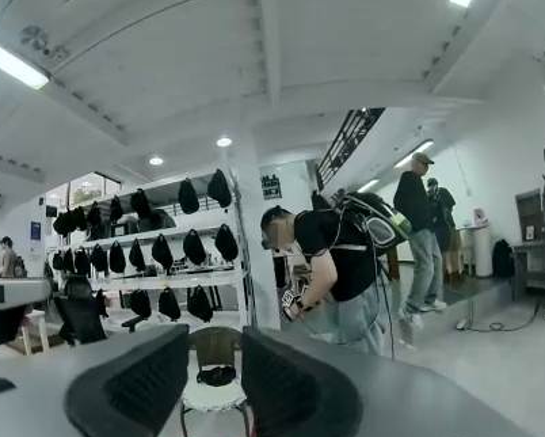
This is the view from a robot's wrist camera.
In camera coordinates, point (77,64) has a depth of 97 cm.
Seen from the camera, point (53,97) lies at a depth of 99 cm.
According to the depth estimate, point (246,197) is 191 cm from the camera.
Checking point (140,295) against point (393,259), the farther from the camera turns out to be point (393,259).
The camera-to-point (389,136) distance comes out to 345 cm.
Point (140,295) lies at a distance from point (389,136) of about 429 cm.
